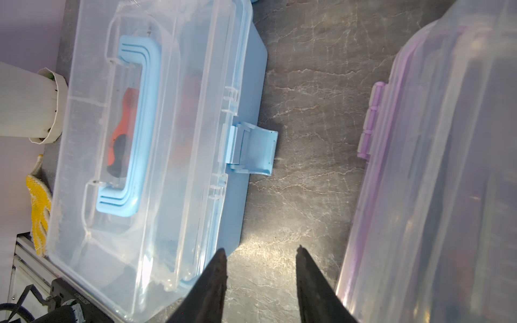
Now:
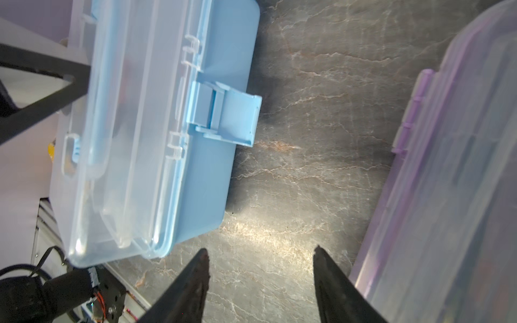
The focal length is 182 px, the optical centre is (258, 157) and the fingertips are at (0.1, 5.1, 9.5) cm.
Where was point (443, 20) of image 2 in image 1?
[394, 36]
